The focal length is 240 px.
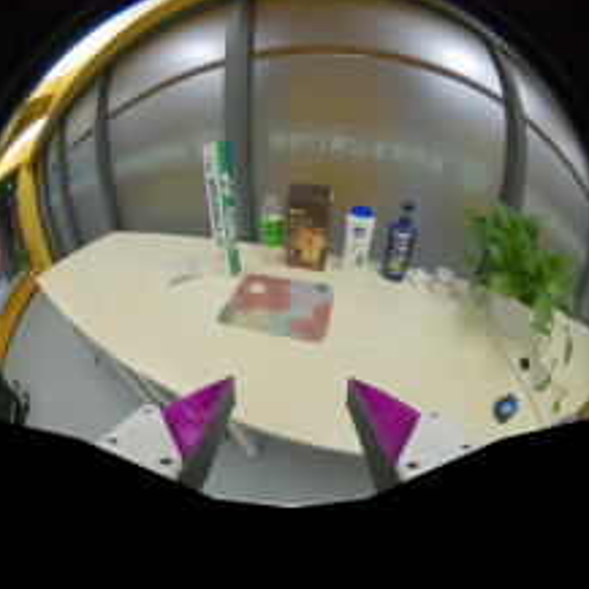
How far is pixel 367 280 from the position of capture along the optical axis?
0.677 meters

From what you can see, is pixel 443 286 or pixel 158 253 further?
pixel 158 253

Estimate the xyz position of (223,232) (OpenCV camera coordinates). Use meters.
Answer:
(-0.184, -0.164, 0.590)

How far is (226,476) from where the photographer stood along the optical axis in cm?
79.6

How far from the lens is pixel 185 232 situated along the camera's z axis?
40.86 inches

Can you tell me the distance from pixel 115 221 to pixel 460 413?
1.756 metres

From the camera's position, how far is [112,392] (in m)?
1.047

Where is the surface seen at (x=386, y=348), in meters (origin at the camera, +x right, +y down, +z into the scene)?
(0.200, 0.117, 0.479)

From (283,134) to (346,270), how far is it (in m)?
0.505

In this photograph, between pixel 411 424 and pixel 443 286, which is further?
pixel 443 286

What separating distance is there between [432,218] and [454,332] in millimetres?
413

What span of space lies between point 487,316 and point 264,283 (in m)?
0.697

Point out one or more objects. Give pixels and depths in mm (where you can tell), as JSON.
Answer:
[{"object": "green bottle", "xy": [270, 229], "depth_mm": 666}, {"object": "white bottle", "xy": [359, 237], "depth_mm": 621}, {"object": "potted plant", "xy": [519, 270]}, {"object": "pale table", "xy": [150, 294], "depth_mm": 615}, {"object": "tall green-and-white tube", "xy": [218, 204], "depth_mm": 543}, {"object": "dark blue bottle", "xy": [400, 242], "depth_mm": 596}]

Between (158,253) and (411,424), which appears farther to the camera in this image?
(158,253)

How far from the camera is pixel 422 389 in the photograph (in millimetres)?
392

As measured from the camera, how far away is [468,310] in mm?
570

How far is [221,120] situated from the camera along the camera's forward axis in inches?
26.41

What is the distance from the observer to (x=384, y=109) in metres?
0.524
